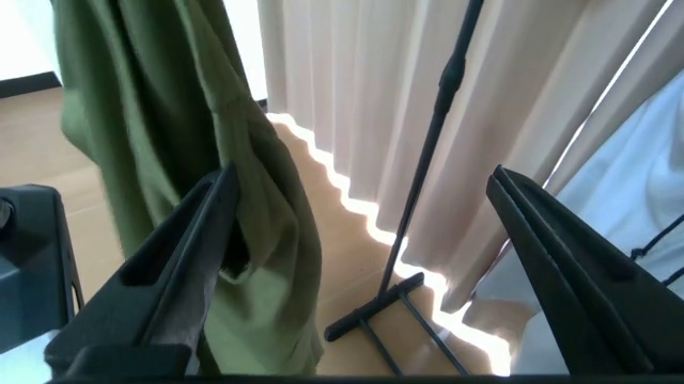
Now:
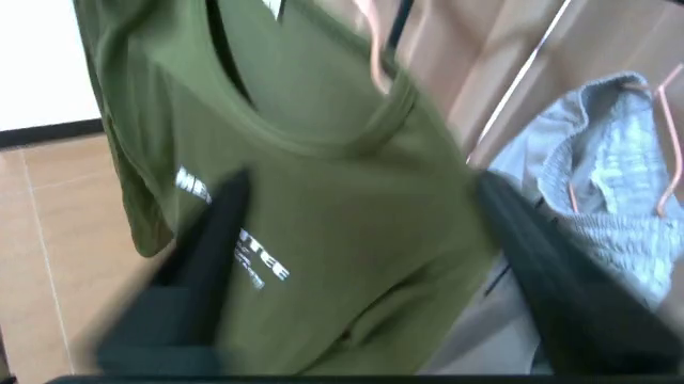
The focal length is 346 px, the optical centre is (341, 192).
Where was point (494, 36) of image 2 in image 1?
out of view
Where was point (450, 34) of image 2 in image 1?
out of view
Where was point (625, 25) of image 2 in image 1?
out of view
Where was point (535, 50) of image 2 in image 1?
out of view
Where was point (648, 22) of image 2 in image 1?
out of view
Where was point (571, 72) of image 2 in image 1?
out of view
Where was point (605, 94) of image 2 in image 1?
out of view
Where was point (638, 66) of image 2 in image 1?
out of view
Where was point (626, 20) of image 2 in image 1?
out of view
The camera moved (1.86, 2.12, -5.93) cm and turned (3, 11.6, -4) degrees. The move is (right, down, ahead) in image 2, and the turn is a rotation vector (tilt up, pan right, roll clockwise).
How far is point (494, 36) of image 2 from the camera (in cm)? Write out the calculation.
Same point in image 1: out of view, so can't triangulate
Estimated depth ≈ 58.0 cm
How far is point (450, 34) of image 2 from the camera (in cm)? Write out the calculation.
Same point in image 1: out of view, so can't triangulate
Estimated depth ≈ 61.0 cm
